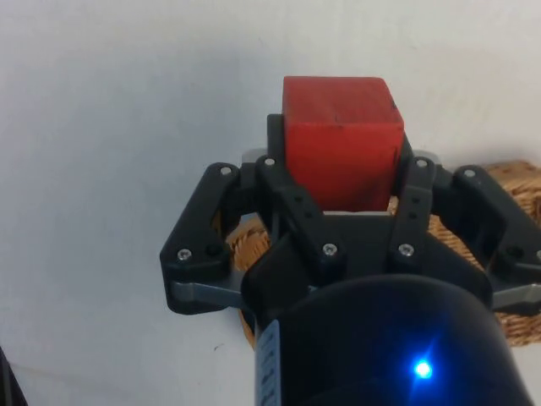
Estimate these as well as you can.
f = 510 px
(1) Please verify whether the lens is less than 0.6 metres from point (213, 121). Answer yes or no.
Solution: yes
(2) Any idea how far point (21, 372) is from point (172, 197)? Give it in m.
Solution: 0.305 metres
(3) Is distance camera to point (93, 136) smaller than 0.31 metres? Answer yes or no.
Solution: no
